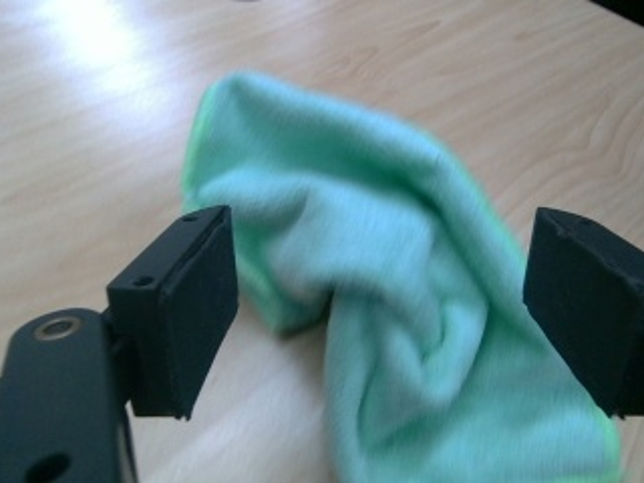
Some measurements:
Input: What's the depth to the cloth near [361, 262]? (in inches)
Output: 6in
Input: Camera distance of the surface at [606, 284]? (in inches)
Output: 3in
Input: Can you tell me which is farther away, the surface at [576, 174] or the surface at [620, 447]?
Output: the surface at [576, 174]
Input: the depth at the surface at [212, 39]? (in inches)
Output: 13in
Input: For this photo, is the surface at [574, 302] or the surface at [329, 218] closer to the camera?
Output: the surface at [574, 302]
Input: Give me the range from the camera to the surface at [486, 139]. (in inches)
Output: 11in
Input: I need the actual distance from the cloth near [361, 262] to the surface at [576, 174], not the on-screen one. (in inches)
Output: 7in
